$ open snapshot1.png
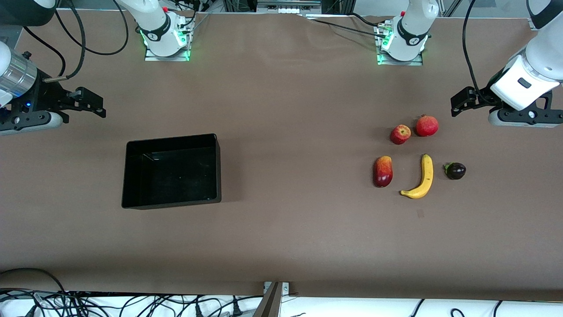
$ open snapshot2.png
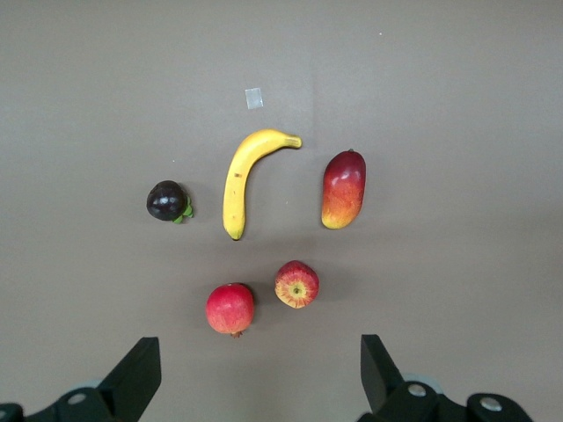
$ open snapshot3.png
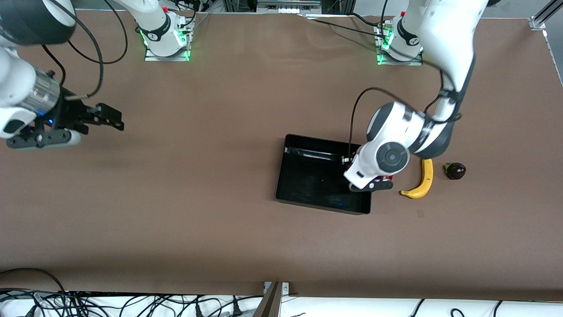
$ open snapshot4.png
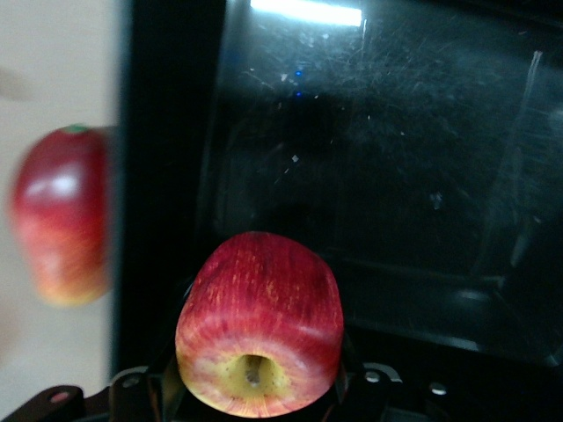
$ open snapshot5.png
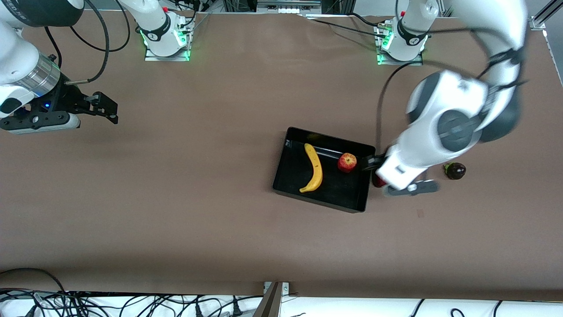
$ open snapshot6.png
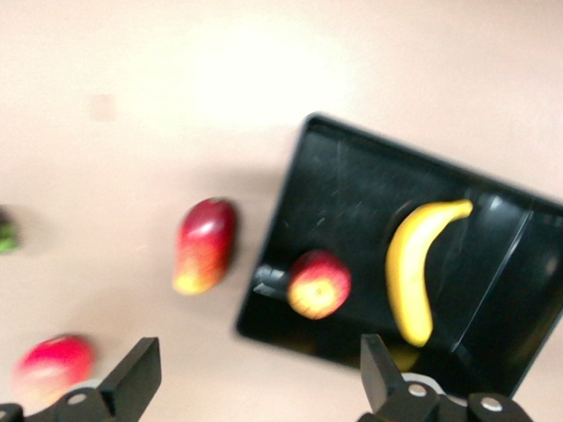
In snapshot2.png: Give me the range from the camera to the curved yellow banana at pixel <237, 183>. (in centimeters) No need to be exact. 52 centimeters
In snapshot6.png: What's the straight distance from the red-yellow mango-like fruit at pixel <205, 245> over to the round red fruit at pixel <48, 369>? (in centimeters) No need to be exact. 26 centimeters
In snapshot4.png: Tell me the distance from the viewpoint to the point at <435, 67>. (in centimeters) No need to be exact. 19 centimeters
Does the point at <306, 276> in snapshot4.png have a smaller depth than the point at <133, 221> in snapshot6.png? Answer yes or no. yes
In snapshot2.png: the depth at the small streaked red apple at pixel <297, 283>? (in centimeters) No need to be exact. 52 centimeters
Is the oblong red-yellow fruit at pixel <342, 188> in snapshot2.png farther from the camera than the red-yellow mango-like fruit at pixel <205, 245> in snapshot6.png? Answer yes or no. yes
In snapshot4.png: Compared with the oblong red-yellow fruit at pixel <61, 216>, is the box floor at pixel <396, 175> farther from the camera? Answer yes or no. yes
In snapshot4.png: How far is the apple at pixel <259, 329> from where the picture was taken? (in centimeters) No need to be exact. 11 centimeters
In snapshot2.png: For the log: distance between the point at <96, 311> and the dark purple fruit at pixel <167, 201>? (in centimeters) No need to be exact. 26 centimeters
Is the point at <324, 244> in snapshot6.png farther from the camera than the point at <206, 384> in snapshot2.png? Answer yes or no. no
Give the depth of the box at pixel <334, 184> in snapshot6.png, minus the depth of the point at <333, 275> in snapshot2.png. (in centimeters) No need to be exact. -17 centimeters
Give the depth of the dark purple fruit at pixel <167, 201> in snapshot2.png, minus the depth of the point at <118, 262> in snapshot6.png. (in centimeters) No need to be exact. 7 centimeters
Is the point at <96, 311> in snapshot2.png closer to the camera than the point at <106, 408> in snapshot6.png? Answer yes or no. no
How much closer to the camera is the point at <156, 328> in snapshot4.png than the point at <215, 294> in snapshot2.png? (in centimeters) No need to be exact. 34 centimeters
